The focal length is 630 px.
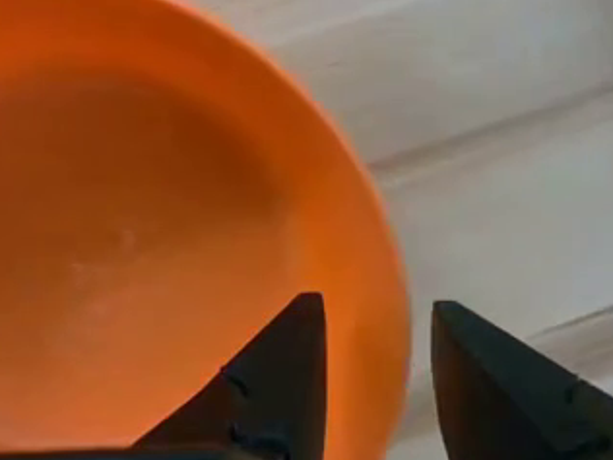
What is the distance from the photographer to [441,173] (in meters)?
0.144

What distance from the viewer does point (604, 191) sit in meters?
0.149

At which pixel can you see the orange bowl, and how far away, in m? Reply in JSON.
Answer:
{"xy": [35, 230], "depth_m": 0.139}

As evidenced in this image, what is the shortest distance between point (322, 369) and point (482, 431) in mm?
23

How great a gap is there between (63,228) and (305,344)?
77 mm

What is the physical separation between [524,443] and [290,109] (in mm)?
81

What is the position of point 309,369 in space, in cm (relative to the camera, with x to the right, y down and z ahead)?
(0.0, 1.7, 7.8)

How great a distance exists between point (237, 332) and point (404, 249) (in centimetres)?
4.4

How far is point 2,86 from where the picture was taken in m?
0.128

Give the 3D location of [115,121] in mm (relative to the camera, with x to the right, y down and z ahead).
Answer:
(-40, -23, 133)

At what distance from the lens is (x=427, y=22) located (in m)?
0.135

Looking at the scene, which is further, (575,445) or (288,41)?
(288,41)

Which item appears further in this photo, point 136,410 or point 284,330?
point 136,410

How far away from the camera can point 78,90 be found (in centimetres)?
13.1

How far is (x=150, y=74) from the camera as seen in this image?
130 mm

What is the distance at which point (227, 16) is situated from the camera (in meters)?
0.131

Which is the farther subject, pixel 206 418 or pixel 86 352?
pixel 86 352

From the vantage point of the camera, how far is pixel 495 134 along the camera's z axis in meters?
0.143
